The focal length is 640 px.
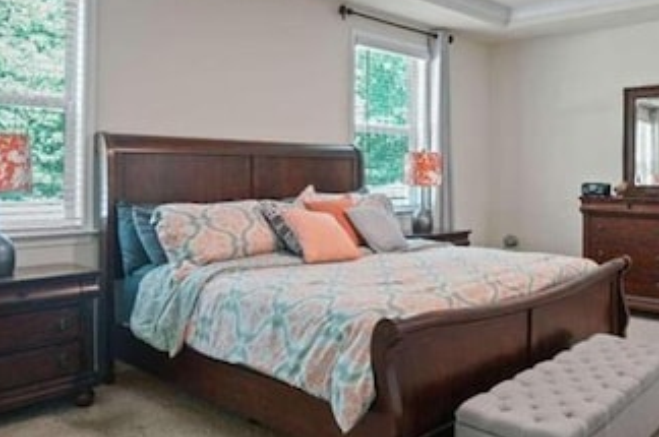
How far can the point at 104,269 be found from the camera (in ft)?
13.3

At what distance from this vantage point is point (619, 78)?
5576 millimetres

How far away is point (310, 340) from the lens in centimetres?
257

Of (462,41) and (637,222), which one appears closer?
(637,222)

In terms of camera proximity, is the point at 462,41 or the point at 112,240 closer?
the point at 112,240

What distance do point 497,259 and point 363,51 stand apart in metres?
2.68

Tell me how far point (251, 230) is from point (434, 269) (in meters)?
1.15

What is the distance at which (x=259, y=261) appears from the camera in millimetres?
3646

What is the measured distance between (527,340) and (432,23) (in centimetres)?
366

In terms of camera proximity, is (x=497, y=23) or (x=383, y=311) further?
(x=497, y=23)

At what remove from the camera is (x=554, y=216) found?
6219 mm

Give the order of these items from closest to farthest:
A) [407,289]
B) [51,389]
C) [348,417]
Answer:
[348,417] < [407,289] < [51,389]

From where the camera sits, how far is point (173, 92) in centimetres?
436

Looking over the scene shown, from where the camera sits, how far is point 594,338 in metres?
3.05

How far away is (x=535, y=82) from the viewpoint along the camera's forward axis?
6258 millimetres

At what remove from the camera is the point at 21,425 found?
344 centimetres

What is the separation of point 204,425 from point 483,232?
4.14 m

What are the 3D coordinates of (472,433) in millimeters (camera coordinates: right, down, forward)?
(526, 777, 2304)

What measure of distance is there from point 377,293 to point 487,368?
57cm

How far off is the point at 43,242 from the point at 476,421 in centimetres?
274

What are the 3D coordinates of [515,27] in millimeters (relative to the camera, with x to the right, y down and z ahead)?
(1766, -1815, 5762)

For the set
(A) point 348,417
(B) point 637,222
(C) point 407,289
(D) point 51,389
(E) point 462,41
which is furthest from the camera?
(E) point 462,41

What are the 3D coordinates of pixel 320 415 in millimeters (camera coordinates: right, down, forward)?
(-19, 769, 2599)
